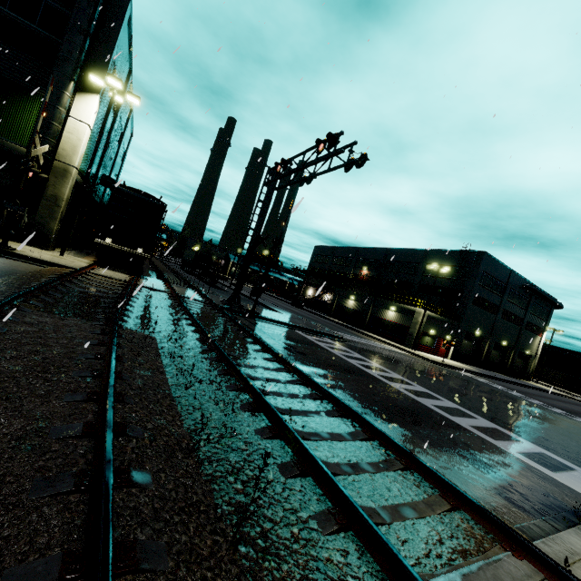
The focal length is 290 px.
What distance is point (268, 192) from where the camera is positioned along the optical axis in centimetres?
1819

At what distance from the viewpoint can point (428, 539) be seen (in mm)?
3291

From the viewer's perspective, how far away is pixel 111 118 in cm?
2255

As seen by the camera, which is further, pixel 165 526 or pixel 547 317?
pixel 547 317

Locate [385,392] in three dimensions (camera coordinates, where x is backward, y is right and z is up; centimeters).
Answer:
(-1033, 337, -363)

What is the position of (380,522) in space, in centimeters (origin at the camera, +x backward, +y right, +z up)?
(-327, 102, -261)

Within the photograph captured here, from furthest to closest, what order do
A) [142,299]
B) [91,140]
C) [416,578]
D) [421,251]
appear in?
1. [421,251]
2. [91,140]
3. [142,299]
4. [416,578]

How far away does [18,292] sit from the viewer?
691cm

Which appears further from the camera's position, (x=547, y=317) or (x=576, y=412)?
(x=547, y=317)

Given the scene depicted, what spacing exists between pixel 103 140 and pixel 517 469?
29.9 meters

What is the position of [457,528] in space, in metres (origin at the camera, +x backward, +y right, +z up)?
(-3.67, 2.12, -3.01)

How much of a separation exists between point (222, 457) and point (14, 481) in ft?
6.48

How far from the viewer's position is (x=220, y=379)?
6016 millimetres

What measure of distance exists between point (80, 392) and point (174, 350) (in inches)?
127

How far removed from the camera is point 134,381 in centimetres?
484

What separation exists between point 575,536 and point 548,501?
2008mm

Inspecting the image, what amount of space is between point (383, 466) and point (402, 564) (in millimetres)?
2203

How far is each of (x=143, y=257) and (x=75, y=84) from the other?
9.85m

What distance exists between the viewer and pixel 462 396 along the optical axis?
14.9 m

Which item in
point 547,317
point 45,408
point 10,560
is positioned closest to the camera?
point 10,560

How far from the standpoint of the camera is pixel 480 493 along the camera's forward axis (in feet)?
17.1

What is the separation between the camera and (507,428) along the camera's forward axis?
10.9 meters

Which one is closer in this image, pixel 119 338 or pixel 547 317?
pixel 119 338
